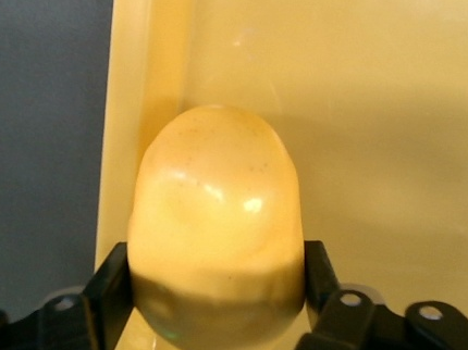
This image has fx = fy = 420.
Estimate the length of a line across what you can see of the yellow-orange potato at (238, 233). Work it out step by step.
Physical size: about 6.0 cm
Opposite edges: (127, 233), (303, 233)
Apparent size = 303 - 127 = 176 px
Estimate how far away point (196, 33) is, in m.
0.177
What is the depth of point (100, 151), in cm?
19.3
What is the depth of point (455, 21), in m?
0.175
